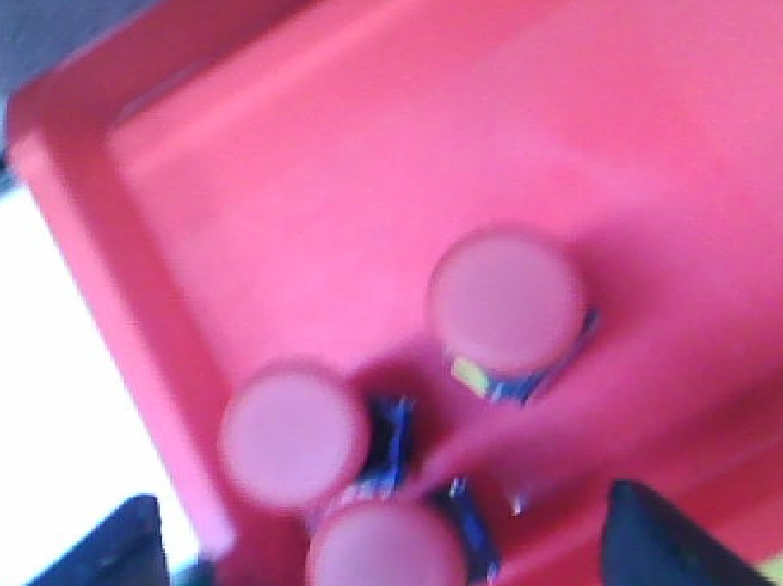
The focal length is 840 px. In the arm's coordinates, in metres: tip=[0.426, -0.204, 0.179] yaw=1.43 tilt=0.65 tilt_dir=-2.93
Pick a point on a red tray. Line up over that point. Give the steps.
Red tray: pixel (701, 105)
Spot straight below the gripper: (522, 536)
Offset right in the picture ≈ 0.066 m
Offset up in the picture ≈ 0.132 m
Picture right, in the arm's axes = (cos(yaw), sin(yaw)) = (cos(1.43), sin(1.43)) = (0.140, 0.990)
Picture up, in the arm's axes = (-sin(yaw), cos(yaw)) = (-0.990, 0.140)
Move = offset right × picture right + offset up × picture up = 0.066 × (0.140, 0.990) + 0.132 × (-0.990, 0.140) = (-0.121, 0.084) m
Goal = tip + move = (0.426, -0.204) + (-0.121, 0.084) = (0.305, -0.120) m
Distance to move = √((-0.121)² + 0.084²) = 0.147 m
Lined up before the move (within 0.02 m)? 0.147 ≥ 0.02, so no
